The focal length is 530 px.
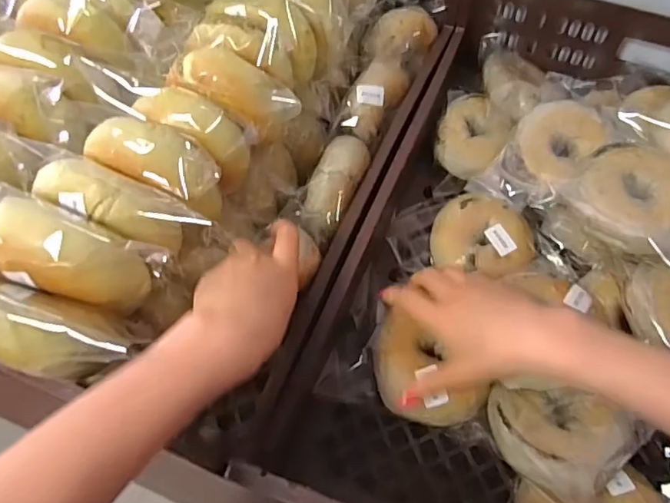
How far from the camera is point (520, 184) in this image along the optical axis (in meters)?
0.52

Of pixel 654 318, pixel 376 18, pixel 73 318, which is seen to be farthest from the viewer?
pixel 376 18

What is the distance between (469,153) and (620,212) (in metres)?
0.18

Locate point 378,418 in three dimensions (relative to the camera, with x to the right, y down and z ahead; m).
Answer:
(0.040, 0.141, 0.475)

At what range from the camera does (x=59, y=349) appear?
0.34 metres

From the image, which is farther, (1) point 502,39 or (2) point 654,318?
(1) point 502,39

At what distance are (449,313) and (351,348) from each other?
0.408 feet

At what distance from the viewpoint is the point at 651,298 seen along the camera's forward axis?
0.43m

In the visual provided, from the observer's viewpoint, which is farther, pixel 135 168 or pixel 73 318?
pixel 135 168

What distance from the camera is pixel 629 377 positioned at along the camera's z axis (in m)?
0.33

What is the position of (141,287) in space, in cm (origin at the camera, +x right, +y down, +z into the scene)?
(-12.9, 2.2, 37.7)

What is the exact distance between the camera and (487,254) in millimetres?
505

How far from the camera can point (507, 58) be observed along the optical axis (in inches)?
23.75

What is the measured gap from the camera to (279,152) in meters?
0.53

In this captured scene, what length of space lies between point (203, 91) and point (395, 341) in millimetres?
266

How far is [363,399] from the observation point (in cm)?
47.8

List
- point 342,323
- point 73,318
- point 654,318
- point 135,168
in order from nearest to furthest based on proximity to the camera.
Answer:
point 73,318, point 135,168, point 654,318, point 342,323

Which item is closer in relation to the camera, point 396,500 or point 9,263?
point 9,263

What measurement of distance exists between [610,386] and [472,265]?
0.19m

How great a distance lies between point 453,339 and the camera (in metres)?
0.40

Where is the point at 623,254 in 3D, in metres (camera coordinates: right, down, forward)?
(0.246, 0.001, 0.434)

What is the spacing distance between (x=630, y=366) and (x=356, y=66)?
40.7 centimetres

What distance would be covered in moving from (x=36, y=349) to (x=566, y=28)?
58.1cm
